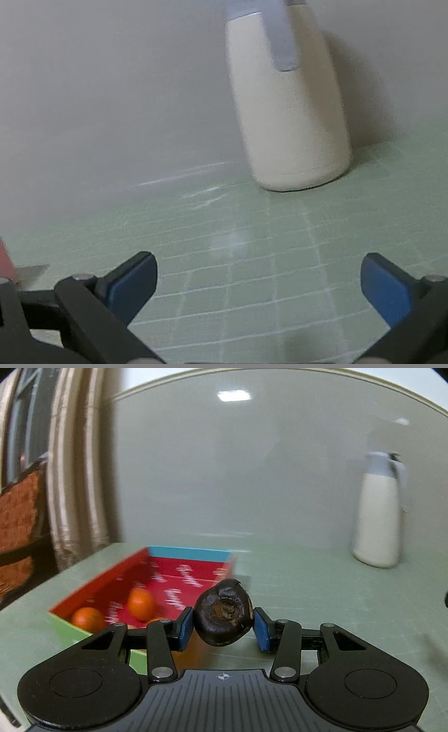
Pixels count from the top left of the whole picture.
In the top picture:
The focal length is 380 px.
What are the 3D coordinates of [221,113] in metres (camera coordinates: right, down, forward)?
(-0.005, -0.098, 0.548)

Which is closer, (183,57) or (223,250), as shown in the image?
(223,250)

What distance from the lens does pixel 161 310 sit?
0.28 meters

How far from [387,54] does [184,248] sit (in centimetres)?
38.3

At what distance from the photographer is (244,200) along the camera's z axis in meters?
0.46

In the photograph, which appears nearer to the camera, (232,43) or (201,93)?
(232,43)

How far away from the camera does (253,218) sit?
400mm

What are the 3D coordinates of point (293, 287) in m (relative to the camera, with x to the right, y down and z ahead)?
(0.049, 0.075, 0.265)

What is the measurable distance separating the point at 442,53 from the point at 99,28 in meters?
0.52

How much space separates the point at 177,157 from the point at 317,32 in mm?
278

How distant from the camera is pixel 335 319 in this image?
0.22 m

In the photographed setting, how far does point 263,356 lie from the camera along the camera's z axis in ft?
0.68

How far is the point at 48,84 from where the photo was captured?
0.56 meters

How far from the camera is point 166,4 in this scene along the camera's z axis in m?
0.51

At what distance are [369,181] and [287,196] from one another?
3.65 inches

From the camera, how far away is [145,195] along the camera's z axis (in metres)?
0.57

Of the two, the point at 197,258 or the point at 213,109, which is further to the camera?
the point at 213,109
